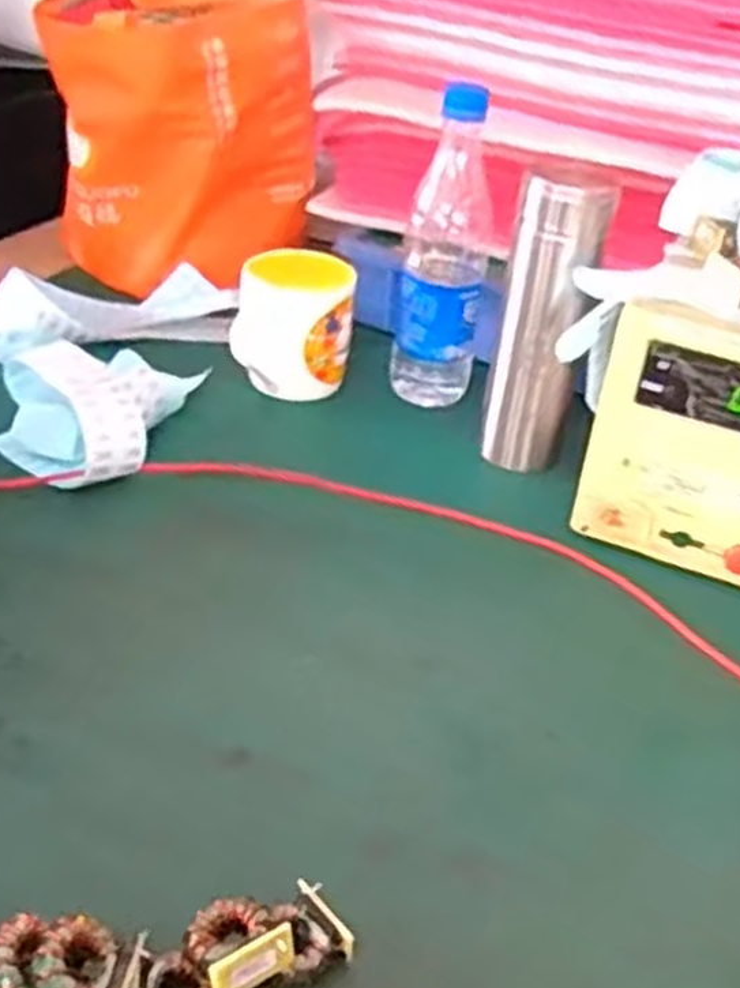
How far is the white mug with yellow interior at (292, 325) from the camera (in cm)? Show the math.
Endpoints: (294, 248), (295, 403)
True span ≈ 11.8 cm
Span in pixels = √((295 - 294)² + (403 - 248)²) = 155 px
Focal length ≈ 1030 px
Depth = focal length × true span / span in pixels = 1030 × 11.8 / 155 = 78.4 cm
